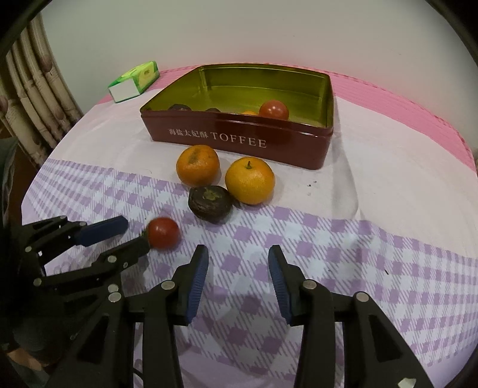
Measured in real life, the narrower of the red tomato at (x=163, y=231) and the orange at (x=249, y=178) is the red tomato.
The horizontal direction the red tomato at (x=163, y=231) must move in the image to reach the orange at (x=249, y=178) is right.
Since the orange at (x=249, y=178) won't move, the green tissue box at (x=135, y=81) must go to the right in the image to meet it.
Vertical direction of the green tissue box at (x=135, y=81) from the orange at (x=249, y=178) in the frame: up
toward the orange at (x=249, y=178), the camera-relative depth direction for the green tissue box at (x=135, y=81): closer
The way the green tissue box at (x=135, y=81) must go, vertically in the frame, to land at the red tomato at (x=163, y=231) is down.
the depth move for the green tissue box at (x=135, y=81) to reach the red tomato at (x=163, y=231), relative to the camera, is closer
